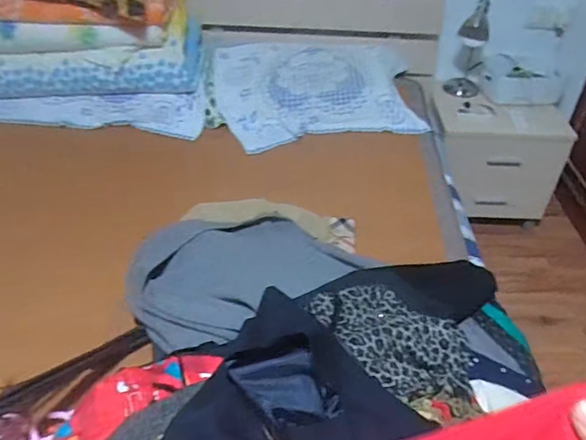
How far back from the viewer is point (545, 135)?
1.679 metres

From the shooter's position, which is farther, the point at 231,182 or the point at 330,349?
the point at 231,182

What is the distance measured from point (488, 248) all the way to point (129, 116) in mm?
1298

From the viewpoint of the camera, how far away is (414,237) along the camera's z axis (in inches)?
63.98

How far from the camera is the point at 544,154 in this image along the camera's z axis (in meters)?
1.712

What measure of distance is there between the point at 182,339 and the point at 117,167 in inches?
33.70

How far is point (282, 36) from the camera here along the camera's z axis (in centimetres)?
176.0

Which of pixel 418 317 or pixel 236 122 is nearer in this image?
pixel 418 317

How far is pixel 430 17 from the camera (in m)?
1.740

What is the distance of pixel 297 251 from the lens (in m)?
1.006

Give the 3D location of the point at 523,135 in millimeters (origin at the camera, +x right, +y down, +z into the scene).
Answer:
(759, -277, 1644)

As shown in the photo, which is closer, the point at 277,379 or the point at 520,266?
the point at 277,379

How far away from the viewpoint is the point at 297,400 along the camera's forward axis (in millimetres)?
672

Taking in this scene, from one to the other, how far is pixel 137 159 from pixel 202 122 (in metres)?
0.243

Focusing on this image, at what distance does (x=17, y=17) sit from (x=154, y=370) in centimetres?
111.4

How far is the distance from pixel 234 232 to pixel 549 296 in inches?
48.60

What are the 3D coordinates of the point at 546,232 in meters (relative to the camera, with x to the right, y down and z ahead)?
(0.973, 0.049, 1.909)

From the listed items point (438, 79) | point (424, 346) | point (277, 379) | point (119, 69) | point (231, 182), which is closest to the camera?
point (277, 379)

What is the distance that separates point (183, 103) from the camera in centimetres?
152.4

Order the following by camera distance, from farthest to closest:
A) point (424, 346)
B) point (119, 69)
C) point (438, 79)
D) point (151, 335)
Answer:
point (438, 79), point (119, 69), point (151, 335), point (424, 346)

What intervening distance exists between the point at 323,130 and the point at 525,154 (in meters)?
0.716

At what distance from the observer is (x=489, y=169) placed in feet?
5.614

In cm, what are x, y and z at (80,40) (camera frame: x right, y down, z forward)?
(-58.4, -49.4, 143.2)
